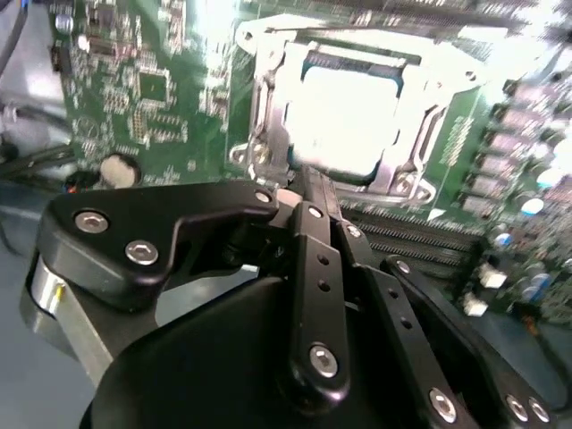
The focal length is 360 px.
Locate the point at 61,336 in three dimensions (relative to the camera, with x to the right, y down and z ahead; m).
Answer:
(-0.049, 0.027, 0.077)

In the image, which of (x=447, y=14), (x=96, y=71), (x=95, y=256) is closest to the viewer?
(x=95, y=256)

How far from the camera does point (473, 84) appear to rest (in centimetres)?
14.4

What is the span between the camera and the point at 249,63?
15.7 cm

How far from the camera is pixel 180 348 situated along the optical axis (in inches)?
2.40

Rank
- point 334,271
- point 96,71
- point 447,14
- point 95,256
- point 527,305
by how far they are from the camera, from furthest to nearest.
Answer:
1. point 527,305
2. point 96,71
3. point 447,14
4. point 334,271
5. point 95,256

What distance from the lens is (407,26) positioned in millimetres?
137

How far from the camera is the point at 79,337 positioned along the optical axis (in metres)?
0.068

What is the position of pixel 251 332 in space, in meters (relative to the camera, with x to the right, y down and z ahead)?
(-0.007, 0.024, 0.071)

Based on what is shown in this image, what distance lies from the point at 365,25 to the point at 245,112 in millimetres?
64

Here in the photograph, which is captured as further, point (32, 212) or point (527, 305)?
point (32, 212)

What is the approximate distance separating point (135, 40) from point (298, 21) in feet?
0.250

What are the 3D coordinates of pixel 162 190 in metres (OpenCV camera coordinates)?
(-0.032, -0.006, 0.092)

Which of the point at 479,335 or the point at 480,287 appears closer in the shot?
the point at 479,335

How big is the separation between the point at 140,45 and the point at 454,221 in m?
0.172

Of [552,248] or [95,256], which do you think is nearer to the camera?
[95,256]

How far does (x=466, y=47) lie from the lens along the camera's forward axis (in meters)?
0.138

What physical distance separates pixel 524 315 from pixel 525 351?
0.025 metres

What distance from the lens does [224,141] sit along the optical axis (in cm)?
17.8

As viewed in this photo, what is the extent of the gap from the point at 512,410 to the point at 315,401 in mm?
48

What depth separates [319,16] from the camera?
0.463 feet

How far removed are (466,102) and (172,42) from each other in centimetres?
13.1

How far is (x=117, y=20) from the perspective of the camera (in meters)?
0.158
